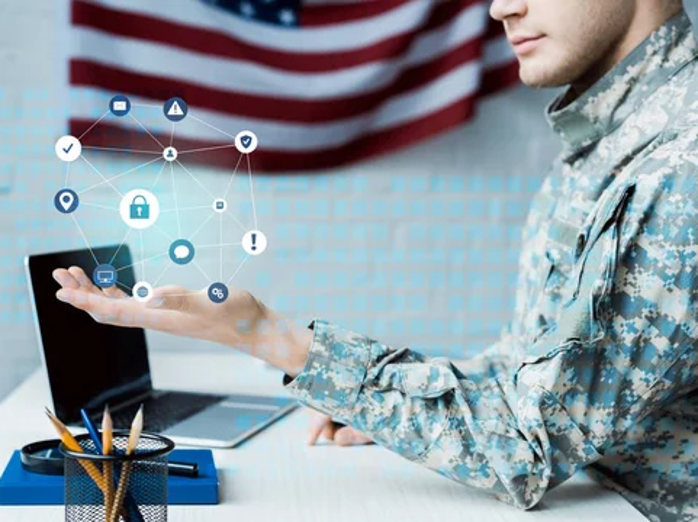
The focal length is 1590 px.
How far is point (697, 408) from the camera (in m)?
1.64
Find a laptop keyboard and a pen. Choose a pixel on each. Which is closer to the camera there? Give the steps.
Laptop keyboard: pixel (166, 409), depth ≈ 188.2 cm
Pen: pixel (128, 503), depth ≈ 133.8 cm
Depths: 133.8 < 188.2
Closer: pen
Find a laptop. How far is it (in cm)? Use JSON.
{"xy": [125, 367], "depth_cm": 194.2}
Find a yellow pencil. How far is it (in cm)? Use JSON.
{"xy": [126, 467], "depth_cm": 132.9}
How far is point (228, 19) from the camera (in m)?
2.40
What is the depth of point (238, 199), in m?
2.46
